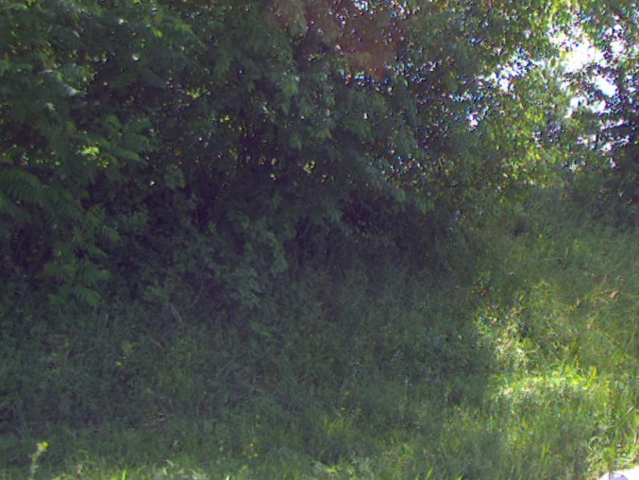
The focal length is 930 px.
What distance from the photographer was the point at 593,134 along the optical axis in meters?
17.3

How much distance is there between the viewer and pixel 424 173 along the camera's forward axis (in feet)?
36.0

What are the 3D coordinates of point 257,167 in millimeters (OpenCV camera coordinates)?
(-646, -702, 9419)

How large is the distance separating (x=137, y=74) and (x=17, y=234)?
2103 mm

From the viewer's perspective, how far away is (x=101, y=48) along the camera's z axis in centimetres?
778

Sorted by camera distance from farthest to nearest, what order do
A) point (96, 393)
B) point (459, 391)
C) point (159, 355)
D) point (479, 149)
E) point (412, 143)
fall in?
1. point (479, 149)
2. point (412, 143)
3. point (459, 391)
4. point (159, 355)
5. point (96, 393)

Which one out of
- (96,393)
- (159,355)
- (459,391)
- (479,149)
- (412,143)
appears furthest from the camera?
(479,149)

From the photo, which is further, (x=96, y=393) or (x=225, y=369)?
(x=225, y=369)

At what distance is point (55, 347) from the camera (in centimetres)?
762

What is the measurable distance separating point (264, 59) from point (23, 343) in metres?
3.18

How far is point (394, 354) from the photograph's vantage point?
30.0 feet

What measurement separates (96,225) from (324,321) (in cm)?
262

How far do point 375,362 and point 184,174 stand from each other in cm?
258

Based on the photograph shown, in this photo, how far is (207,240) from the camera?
8.83 meters

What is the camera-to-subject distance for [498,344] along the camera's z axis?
32.6 ft

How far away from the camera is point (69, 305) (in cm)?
811

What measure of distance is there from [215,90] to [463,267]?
460 centimetres

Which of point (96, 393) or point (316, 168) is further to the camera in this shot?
point (316, 168)

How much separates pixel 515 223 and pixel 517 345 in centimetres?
430

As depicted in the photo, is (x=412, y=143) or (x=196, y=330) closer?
(x=196, y=330)

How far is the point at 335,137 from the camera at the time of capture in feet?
30.8

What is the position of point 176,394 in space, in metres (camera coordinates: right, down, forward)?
(-1.20, 1.23, 7.68)

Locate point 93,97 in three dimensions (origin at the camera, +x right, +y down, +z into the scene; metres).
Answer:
(-1.92, -1.16, 7.80)
